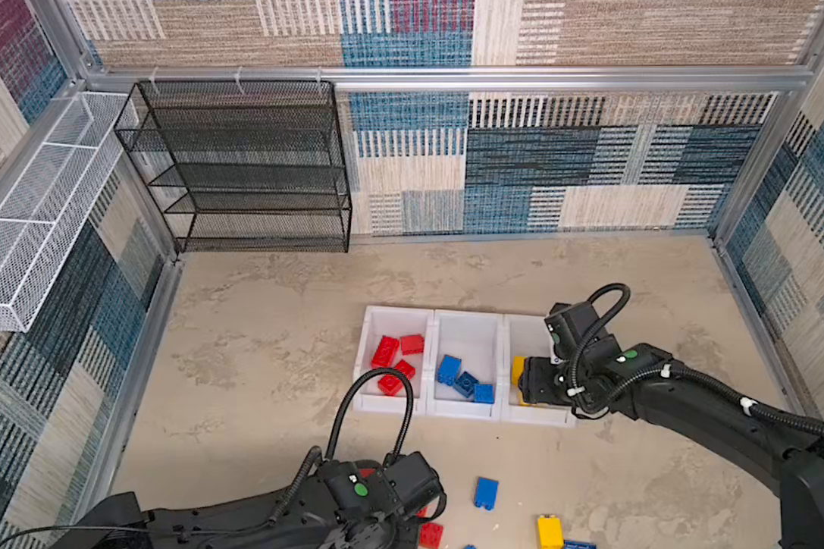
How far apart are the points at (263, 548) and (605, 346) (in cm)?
44.4
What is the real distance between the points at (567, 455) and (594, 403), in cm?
28.7
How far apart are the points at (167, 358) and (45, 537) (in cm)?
32.8
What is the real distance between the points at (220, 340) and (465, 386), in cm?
46.8
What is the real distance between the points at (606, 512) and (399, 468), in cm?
38.6
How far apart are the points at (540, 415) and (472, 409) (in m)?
0.109
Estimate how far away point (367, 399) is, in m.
0.939
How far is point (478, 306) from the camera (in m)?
1.110
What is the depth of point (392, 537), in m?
0.699
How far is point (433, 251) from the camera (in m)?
1.208
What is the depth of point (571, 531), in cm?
85.3
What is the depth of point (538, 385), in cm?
80.8
